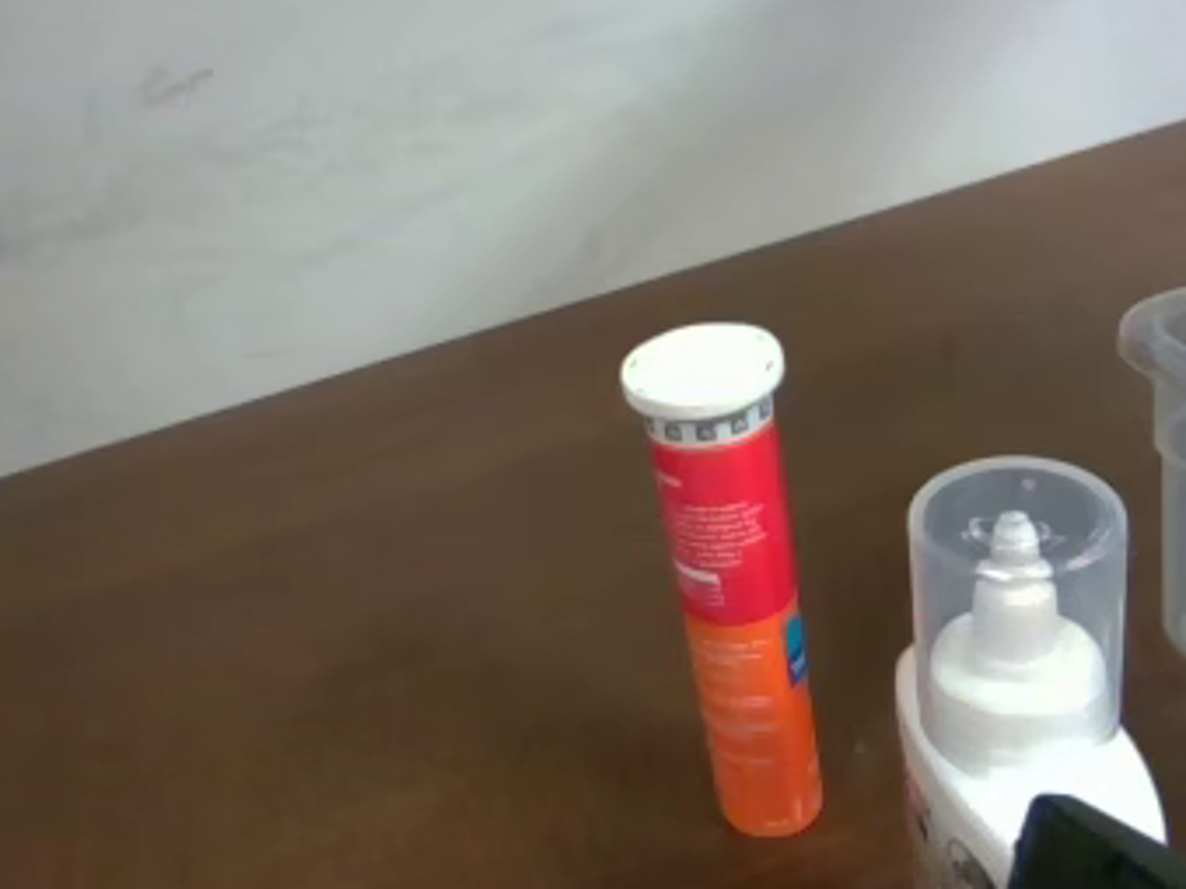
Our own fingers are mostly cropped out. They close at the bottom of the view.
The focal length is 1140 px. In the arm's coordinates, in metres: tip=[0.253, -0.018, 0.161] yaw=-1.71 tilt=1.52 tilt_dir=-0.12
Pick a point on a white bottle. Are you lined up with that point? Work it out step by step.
White bottle: pixel (1012, 736)
Where the gripper would land if lowered straight down: below the picture
Offset right in the picture ~ 0.072 m
Offset up in the picture ~ 0.070 m
Picture right, in the arm's axes = (cos(yaw), sin(yaw)) = (cos(-1.71), sin(-1.71)) = (-0.139, -0.990)
Picture up, in the arm's axes = (-sin(yaw), cos(yaw)) = (0.990, -0.139)
Move = offset right * picture right + offset up * picture up = 0.072 * (-0.139, -0.990) + 0.070 * (0.990, -0.139) = (0.059, -0.081) m
New position = tip + move = (0.253, -0.018) + (0.059, -0.081) = (0.312, -0.099) m
Length of the move = sqrt(0.059**2 + (-0.081)**2) = 0.100 m
Lined up (within 0.02 m)? 0.100 >= 0.02, so no
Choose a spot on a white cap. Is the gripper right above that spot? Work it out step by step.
White cap: pixel (701, 369)
Where the gripper would land if lowered straight down: below the picture
Offset right in the picture ~ 0.041 m
Offset up in the picture ~ 0.153 m
Picture right, in the arm's axes = (cos(yaw), sin(yaw)) = (cos(-1.71), sin(-1.71)) = (-0.139, -0.990)
Picture up, in the arm's axes = (-sin(yaw), cos(yaw)) = (0.990, -0.139)
Move = offset right * picture right + offset up * picture up = 0.041 * (-0.139, -0.990) + 0.153 * (0.990, -0.139) = (0.146, -0.062) m
New position = tip + move = (0.253, -0.018) + (0.146, -0.062) = (0.399, -0.080) m
Length of the move = sqrt(0.146**2 + (-0.062)**2) = 0.159 m
Lined up (within 0.02 m)? 0.159 >= 0.02, so no
